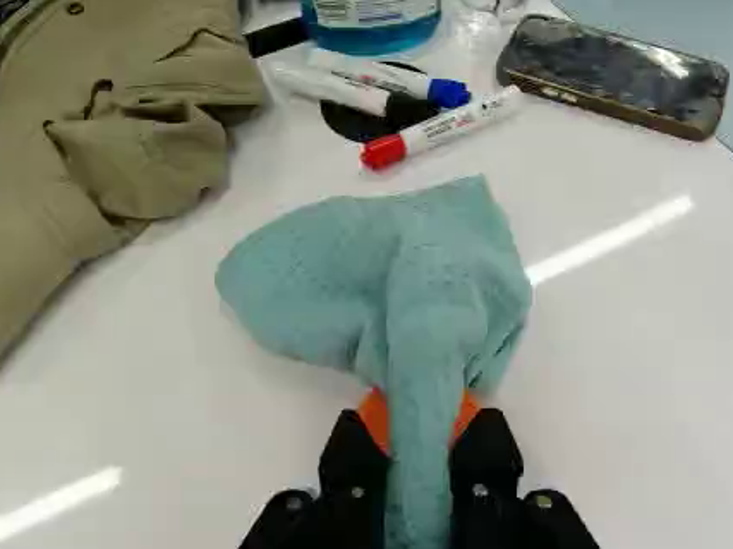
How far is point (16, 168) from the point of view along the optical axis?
0.886 feet

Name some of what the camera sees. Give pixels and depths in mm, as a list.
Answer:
- phone [613, 76]: 299 mm
- green towel [443, 287]: 143 mm
- tan cap [133, 107]: 264 mm

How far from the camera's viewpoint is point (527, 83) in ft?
1.009

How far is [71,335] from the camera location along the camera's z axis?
0.246 m

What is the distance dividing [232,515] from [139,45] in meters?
0.321

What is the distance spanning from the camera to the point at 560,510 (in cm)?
10.5

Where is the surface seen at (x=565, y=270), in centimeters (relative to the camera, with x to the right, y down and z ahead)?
(11.8, -0.3, 23.2)

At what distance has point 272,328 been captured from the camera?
19.0 centimetres

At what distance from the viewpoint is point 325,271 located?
0.588 ft

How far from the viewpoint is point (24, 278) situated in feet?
0.794

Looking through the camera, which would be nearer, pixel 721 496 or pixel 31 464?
pixel 721 496

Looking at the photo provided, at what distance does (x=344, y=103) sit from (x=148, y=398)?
8.94 inches

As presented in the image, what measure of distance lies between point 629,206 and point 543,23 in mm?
179

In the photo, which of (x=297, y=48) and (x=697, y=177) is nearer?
(x=697, y=177)

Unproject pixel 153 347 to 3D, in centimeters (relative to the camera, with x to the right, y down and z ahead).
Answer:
(-11.6, 4.1, 23.6)

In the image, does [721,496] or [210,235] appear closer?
[721,496]

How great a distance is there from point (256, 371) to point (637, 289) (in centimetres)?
21.9

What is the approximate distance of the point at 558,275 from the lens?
0.231m
